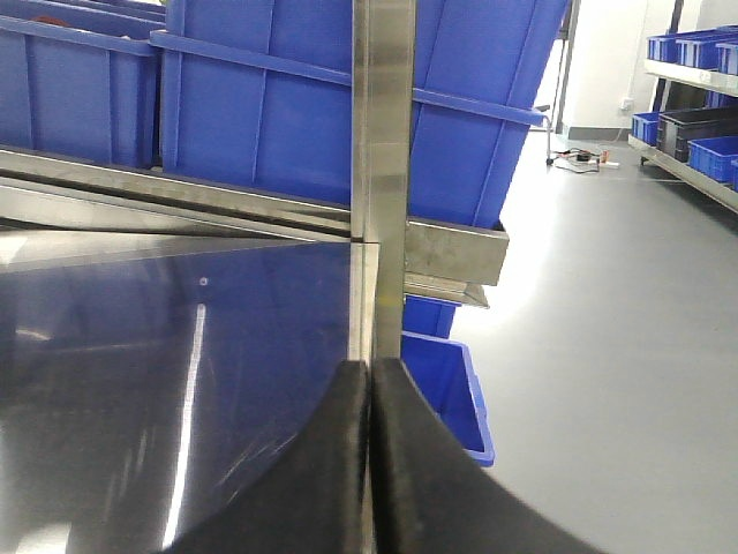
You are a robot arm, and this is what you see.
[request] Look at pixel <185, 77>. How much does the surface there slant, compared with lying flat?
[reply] approx. 83°
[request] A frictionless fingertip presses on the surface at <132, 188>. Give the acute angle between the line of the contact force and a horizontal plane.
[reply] approx. 11°
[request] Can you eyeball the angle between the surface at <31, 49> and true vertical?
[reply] approx. 6°
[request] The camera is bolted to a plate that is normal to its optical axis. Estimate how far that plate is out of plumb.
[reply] approx. 24°
